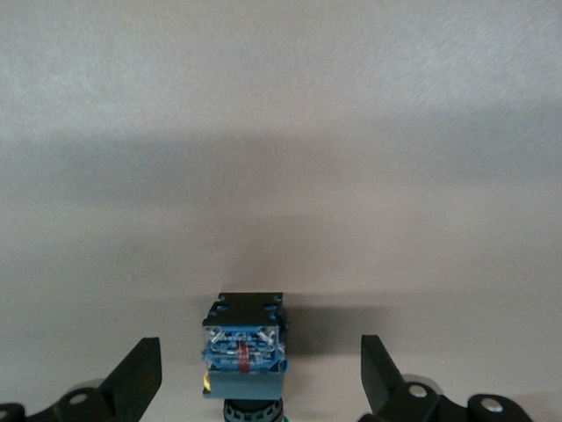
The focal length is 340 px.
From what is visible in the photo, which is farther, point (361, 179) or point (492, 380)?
point (492, 380)

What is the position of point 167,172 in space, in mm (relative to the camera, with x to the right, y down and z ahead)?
(-53, -19, 154)

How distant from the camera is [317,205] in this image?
15.3 cm

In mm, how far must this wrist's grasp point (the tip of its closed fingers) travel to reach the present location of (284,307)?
20

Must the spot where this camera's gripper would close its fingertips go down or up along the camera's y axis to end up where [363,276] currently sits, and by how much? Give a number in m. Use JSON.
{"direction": "up", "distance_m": 0.033}

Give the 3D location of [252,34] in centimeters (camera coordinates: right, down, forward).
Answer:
(-1.3, -7.2, 13.6)

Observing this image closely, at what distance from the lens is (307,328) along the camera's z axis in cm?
17.2

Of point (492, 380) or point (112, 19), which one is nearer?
point (112, 19)

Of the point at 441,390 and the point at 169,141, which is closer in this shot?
the point at 169,141

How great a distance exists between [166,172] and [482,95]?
0.138 metres

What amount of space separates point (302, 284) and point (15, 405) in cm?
11.2

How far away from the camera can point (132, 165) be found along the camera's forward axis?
0.507 feet

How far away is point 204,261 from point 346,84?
0.103m

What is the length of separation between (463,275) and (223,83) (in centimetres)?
13.8

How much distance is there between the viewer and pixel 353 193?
0.495ft

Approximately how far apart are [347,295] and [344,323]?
1.5cm

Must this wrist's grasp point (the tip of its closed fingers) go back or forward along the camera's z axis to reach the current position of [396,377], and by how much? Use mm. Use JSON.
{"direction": "back", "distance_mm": 49}

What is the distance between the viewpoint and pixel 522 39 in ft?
0.424

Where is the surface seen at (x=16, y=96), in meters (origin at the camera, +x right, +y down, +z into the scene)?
(-0.118, -0.052, 0.149)

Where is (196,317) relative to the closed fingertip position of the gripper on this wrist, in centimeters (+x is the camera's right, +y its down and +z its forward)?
(-3.5, -0.9, 1.0)

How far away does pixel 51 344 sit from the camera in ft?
0.609

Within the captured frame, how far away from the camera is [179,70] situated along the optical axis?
0.142 m

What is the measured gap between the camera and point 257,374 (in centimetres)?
14.2

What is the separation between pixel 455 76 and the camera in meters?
0.135

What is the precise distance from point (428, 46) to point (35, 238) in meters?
0.200
